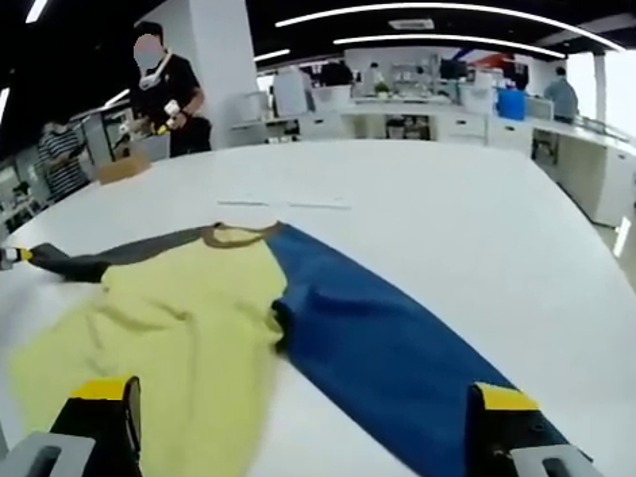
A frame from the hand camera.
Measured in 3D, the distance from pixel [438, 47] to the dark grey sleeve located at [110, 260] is six hundred seventy-four centimetres.
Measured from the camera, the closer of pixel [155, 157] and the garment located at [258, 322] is the garment located at [258, 322].
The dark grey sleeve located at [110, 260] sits forty centimetres from the camera.
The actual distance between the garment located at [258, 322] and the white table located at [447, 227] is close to twenty-nine centimetres.
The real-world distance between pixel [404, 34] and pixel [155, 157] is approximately five hundred ninety-eight centimetres.
